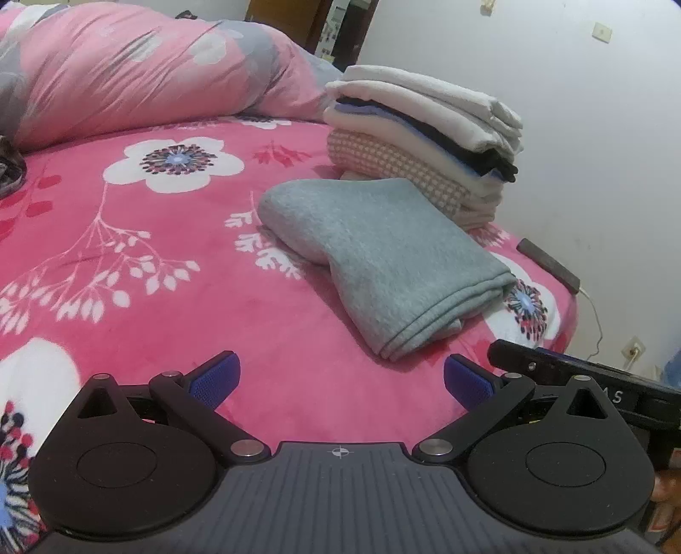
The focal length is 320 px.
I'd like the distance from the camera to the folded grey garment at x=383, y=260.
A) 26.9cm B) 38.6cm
A

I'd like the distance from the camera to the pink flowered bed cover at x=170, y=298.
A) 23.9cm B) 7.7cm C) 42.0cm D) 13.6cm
A

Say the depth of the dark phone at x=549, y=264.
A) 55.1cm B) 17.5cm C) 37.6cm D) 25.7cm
A

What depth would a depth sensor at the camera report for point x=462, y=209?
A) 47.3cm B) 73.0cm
A

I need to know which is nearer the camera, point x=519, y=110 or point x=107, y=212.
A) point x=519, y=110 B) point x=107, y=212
B

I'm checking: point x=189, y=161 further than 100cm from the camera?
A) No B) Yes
A

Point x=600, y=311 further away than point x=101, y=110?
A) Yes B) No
A

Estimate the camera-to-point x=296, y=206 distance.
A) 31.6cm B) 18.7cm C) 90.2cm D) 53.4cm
A

